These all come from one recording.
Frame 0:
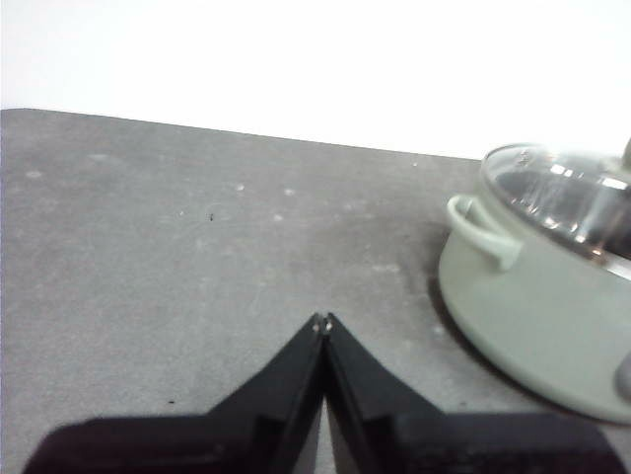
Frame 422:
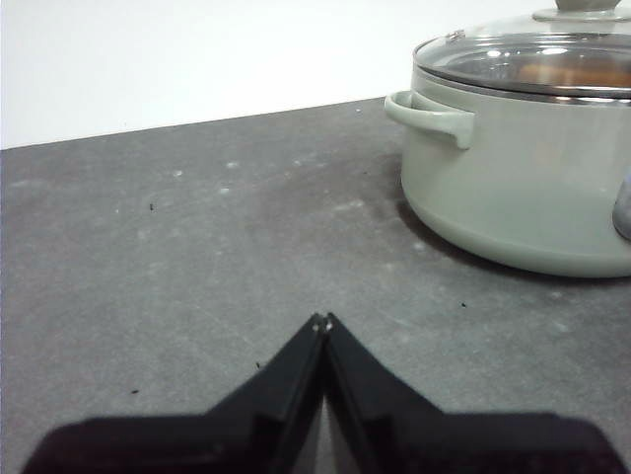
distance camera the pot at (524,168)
around 27.9cm
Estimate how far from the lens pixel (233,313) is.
around 31.5cm
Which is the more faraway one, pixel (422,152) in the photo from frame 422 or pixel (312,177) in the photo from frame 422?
pixel (312,177) in the photo from frame 422
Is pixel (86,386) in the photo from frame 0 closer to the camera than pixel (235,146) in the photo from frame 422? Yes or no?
yes
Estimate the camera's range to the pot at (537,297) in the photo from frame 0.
around 31.9cm
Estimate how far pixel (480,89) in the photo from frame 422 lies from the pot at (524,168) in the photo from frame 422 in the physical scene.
around 5.6cm
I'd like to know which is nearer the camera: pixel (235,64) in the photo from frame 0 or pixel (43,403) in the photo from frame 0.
pixel (43,403) in the photo from frame 0
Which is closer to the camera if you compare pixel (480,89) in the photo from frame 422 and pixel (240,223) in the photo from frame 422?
pixel (480,89) in the photo from frame 422
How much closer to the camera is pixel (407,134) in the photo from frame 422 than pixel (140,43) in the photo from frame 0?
29.2cm
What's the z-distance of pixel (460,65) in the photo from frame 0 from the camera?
around 72.8cm
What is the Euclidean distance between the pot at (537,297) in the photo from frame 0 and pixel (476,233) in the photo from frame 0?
around 6.2cm
